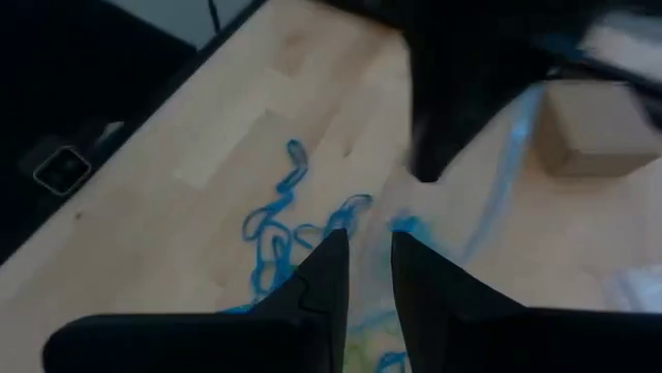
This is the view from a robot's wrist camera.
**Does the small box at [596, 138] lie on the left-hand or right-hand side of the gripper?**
right

